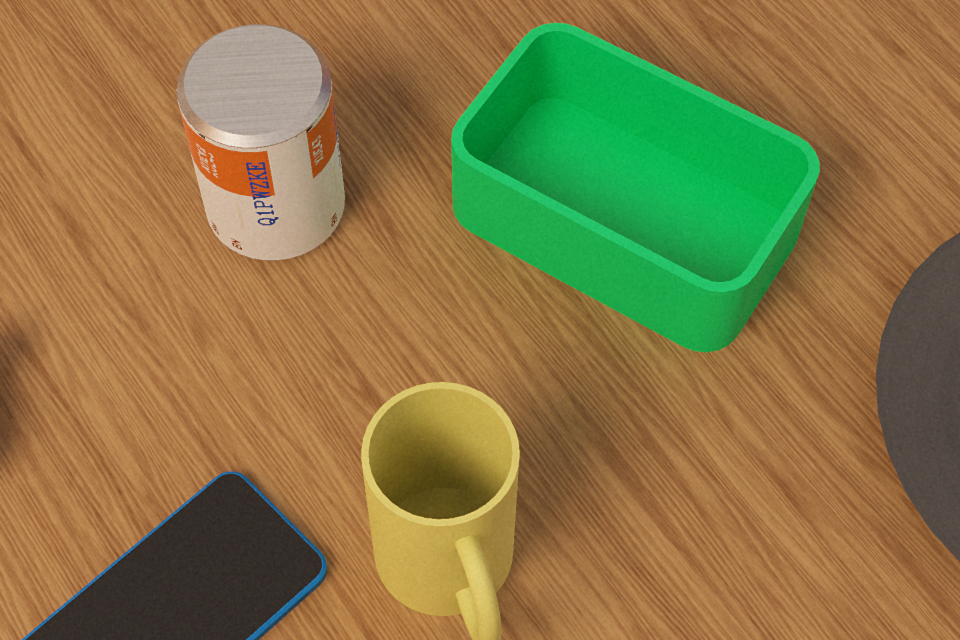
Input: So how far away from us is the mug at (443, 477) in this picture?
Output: 793 millimeters
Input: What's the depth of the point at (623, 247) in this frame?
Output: 805 millimeters
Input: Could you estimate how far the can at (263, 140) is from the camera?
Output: 777 millimeters
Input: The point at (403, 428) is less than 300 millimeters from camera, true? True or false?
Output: false
